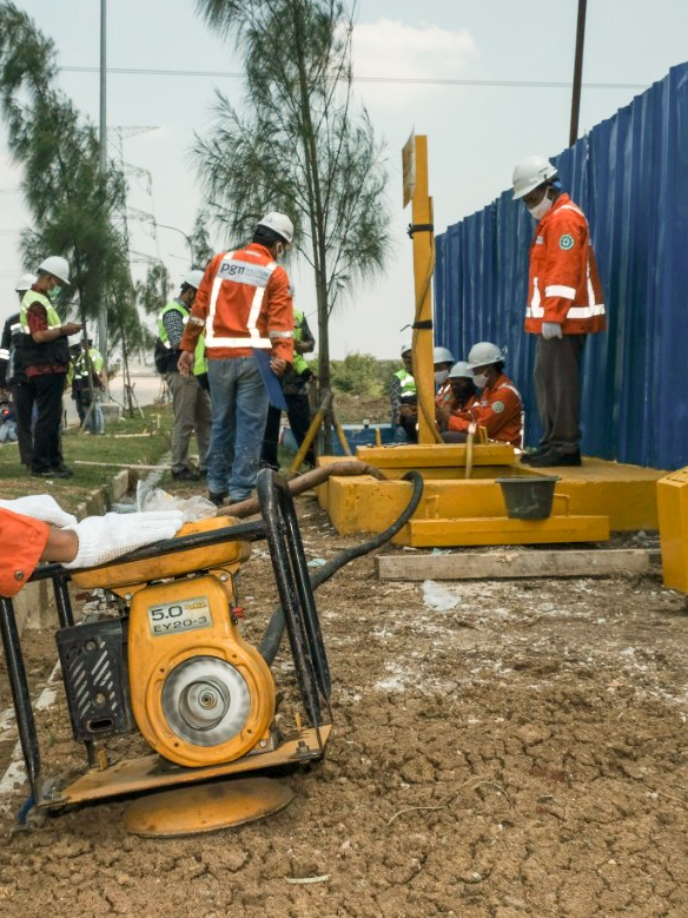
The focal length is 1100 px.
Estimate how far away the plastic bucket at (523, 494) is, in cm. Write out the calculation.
Edge pixels: (496, 480), (557, 480)
Real size ≈ 28.8 cm
Apparent size = 557 − 496 = 61 px
Depth = focal length × real size / apparent size = 1100 × 28.8 / 61 = 519.3 cm
